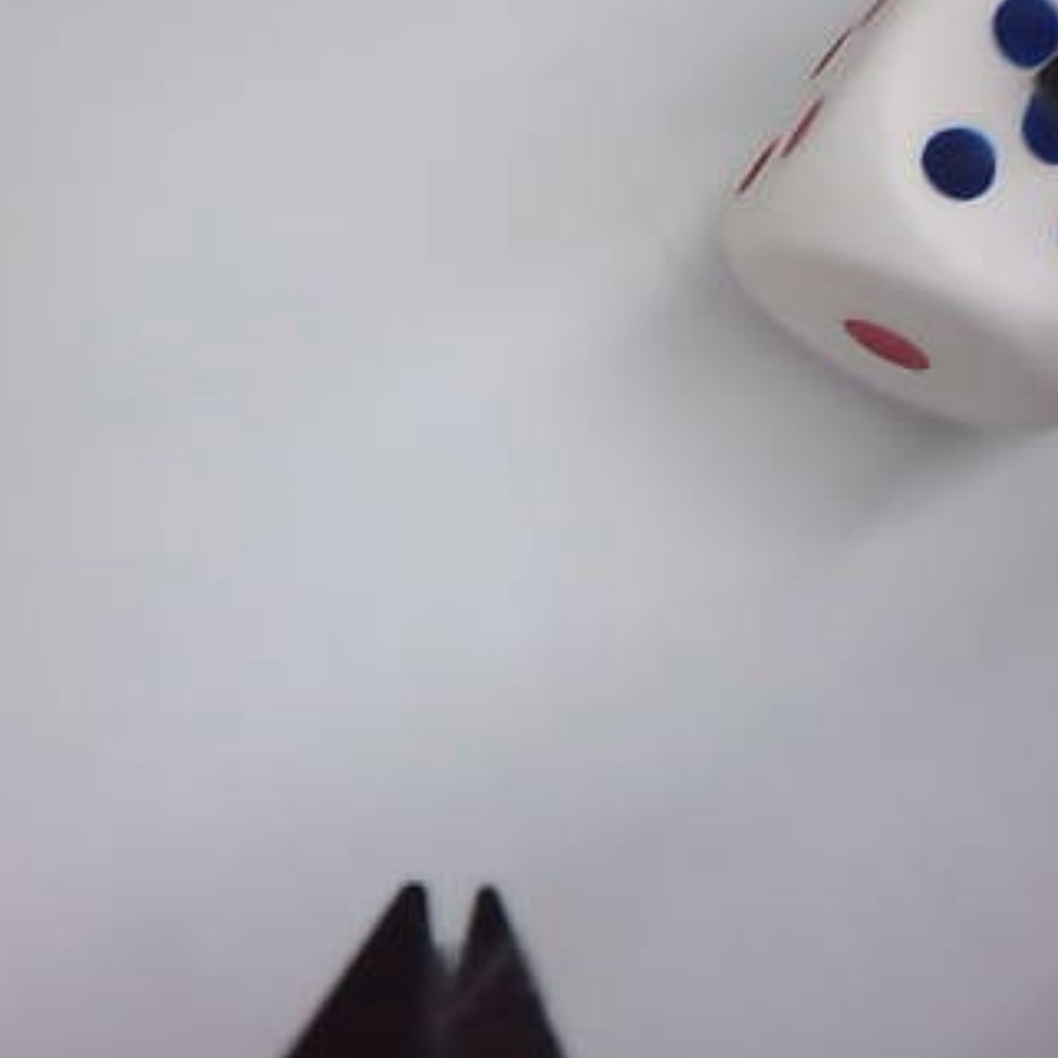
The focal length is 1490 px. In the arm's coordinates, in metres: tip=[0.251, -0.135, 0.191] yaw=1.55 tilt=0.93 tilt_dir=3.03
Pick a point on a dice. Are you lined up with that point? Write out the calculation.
Dice: pixel (980, 252)
Going straight down, the gripper lands at: (384, 996)
Offset right in the image ≈ 0.102 m
Offset up in the image ≈ 0.133 m
Image right, in the arm's axes = (cos(yaw), sin(yaw)) = (cos(1.55), sin(1.55)) = (0.021, 1.000)
Image up, in the arm's axes = (-sin(yaw), cos(yaw)) = (-1.000, 0.021)
Move = offset right × image right + offset up × image up = 0.102 × (0.021, 1.000) + 0.133 × (-1.000, 0.021) = (-0.131, 0.105) m
Target = tip + move = (0.251, -0.135) + (-0.131, 0.105) = (0.120, -0.030) m
Distance to move = √((-0.131)² + 0.105²) = 0.168 m
Lined up (within 0.02 m)? 0.168 ≥ 0.02, so no
